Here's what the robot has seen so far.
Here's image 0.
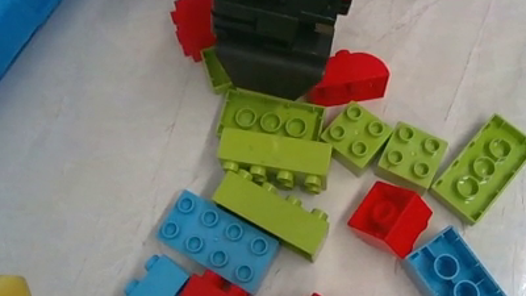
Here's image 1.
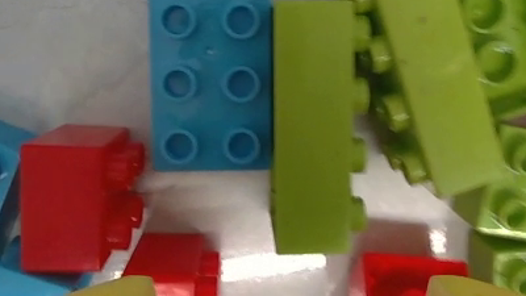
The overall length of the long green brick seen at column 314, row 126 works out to sixty-three millimetres.
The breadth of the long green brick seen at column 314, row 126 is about nineteen millimetres.
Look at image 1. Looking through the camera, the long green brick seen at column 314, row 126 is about one hundred twenty-six millimetres away.
